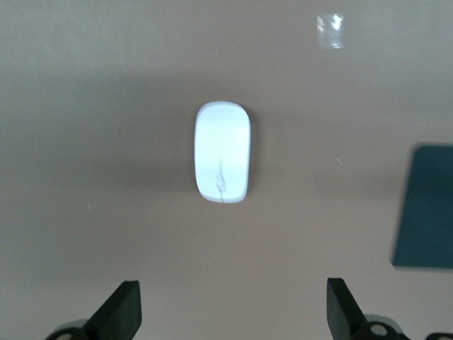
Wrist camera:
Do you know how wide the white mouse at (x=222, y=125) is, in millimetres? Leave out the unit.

60

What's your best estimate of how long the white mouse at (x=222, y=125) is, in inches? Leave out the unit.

4.6

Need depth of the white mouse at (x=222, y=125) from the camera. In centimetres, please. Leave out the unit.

33.4

